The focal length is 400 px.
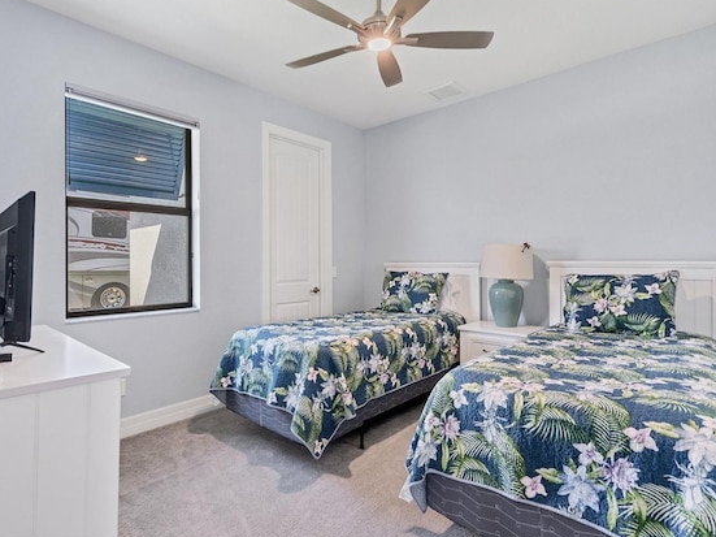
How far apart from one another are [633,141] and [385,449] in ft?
9.26

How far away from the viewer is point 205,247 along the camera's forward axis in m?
3.17

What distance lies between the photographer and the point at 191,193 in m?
3.17

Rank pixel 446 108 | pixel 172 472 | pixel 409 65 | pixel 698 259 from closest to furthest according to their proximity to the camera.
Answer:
pixel 172 472 < pixel 698 259 < pixel 409 65 < pixel 446 108

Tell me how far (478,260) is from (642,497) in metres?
2.68

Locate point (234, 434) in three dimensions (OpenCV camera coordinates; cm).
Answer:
(-84, 114, 273)

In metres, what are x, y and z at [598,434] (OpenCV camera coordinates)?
(0.78, 0.54, 1.29)

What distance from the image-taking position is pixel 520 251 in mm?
3192

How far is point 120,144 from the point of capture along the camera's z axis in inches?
114

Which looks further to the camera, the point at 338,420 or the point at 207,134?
the point at 207,134

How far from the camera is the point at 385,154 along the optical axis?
4.46 meters

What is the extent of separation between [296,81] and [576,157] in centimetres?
240

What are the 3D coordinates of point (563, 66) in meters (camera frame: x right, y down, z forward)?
(1.65, -1.61, 3.16)

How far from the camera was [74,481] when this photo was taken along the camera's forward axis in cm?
114

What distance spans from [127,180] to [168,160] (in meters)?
0.35

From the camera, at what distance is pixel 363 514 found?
73.2 inches

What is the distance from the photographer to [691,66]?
8.85 ft

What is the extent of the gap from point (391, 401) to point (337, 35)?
2530mm

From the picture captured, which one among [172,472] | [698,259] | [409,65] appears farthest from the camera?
[409,65]

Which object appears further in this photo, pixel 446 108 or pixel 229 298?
pixel 446 108

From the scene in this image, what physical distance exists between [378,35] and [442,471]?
2166mm

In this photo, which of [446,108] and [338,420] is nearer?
[338,420]

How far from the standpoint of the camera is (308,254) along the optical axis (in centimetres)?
403
